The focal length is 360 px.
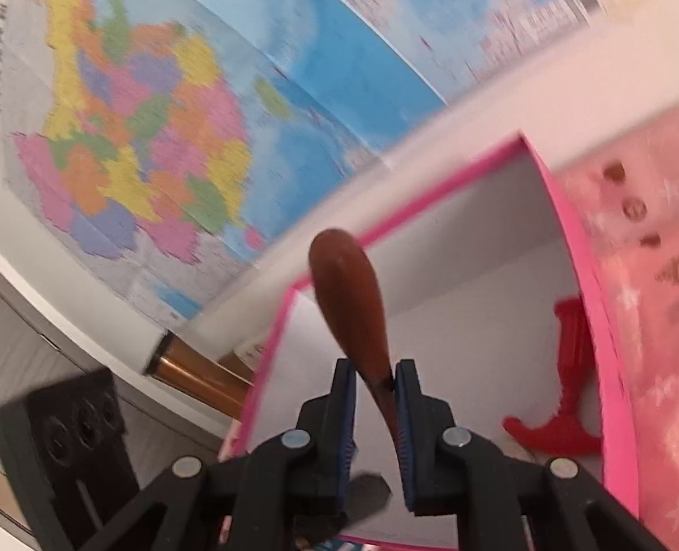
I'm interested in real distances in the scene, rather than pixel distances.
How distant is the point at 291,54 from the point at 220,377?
1.573 feet

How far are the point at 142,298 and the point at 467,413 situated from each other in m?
0.695

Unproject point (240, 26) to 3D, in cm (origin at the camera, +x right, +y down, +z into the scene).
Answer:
(-8.8, -20.7, 23.5)

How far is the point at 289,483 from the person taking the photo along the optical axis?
68 millimetres

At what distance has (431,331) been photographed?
0.332 m

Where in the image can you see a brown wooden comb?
[353, 299]

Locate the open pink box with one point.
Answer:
(588, 264)

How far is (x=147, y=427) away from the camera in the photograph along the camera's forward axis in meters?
1.260

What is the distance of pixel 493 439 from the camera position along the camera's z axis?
0.210m

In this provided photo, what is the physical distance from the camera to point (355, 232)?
37.3cm

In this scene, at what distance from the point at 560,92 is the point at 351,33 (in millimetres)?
163

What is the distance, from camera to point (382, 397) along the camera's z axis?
11.8 cm

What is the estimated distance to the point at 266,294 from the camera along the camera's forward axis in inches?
20.16

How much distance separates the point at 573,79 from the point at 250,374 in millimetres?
659

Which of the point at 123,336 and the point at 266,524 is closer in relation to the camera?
the point at 266,524

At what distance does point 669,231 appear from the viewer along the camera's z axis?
0.178 metres

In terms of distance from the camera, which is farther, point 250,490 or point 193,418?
point 193,418

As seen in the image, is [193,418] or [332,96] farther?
[193,418]

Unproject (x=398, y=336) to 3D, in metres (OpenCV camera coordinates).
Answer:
(0.062, 0.065, 0.366)
